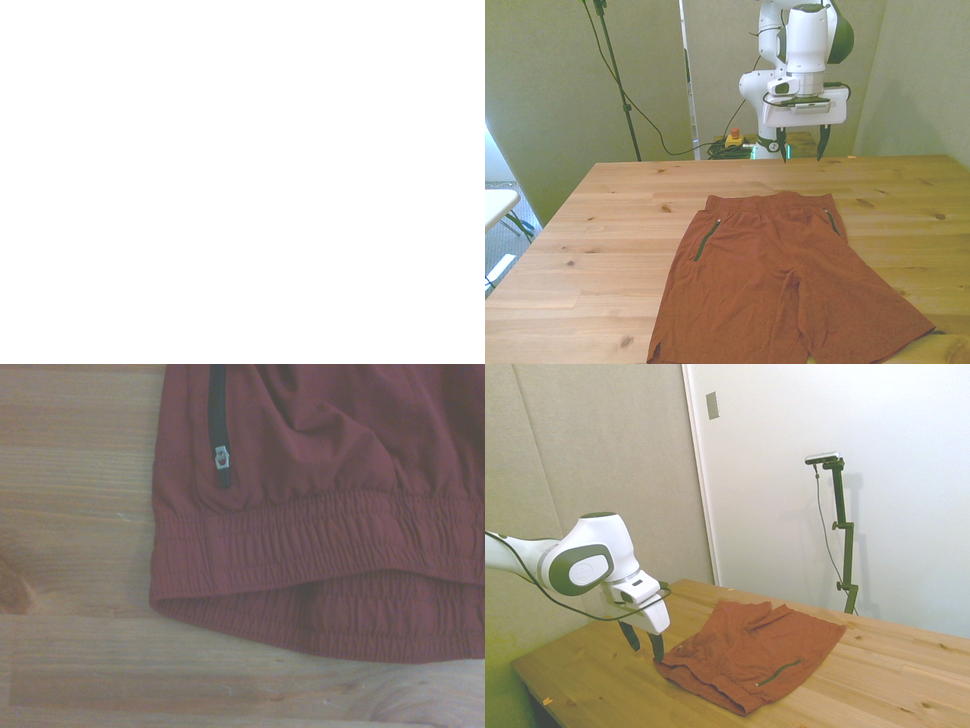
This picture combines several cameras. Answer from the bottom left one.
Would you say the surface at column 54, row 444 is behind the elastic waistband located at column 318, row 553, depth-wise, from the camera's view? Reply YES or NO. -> YES
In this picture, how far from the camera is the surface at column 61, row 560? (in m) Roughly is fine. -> 0.25 m
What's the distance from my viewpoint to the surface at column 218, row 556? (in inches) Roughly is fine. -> 9 in
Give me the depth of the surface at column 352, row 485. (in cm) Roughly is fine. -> 22 cm
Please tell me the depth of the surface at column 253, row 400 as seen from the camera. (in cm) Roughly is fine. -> 23 cm
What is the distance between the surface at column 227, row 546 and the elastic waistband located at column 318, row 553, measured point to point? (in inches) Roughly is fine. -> 2 in
